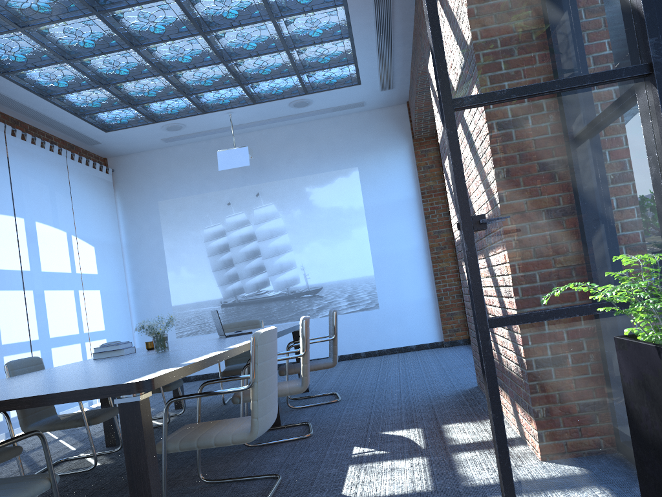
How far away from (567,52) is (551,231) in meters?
0.67

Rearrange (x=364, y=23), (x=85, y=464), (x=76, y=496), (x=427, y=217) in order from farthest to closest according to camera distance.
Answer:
1. (x=427, y=217)
2. (x=364, y=23)
3. (x=85, y=464)
4. (x=76, y=496)

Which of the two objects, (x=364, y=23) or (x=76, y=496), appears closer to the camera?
(x=76, y=496)

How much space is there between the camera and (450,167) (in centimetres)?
218

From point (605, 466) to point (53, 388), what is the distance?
2.38 metres

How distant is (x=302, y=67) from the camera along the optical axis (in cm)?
735

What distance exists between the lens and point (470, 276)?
83.1 inches

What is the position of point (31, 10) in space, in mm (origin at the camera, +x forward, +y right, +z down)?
(5201, -2721, -2365)

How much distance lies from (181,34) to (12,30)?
1589 mm

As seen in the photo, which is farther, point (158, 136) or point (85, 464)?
point (158, 136)

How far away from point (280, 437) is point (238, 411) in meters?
1.62

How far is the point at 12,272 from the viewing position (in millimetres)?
6876

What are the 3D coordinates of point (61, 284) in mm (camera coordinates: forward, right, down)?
(7854, -3692, 178)

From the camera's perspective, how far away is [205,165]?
31.9 feet

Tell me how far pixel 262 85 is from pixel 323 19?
1800 millimetres

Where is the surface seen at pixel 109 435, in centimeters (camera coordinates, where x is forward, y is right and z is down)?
(521, -201, 149)

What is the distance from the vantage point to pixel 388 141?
30.8ft

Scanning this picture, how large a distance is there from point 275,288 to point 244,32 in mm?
4383

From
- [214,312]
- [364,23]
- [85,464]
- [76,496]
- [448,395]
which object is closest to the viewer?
[76,496]

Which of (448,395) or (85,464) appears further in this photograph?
(448,395)

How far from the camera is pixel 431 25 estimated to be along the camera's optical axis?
2.16m

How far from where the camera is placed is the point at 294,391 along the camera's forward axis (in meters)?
4.42

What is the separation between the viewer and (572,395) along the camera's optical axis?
209cm
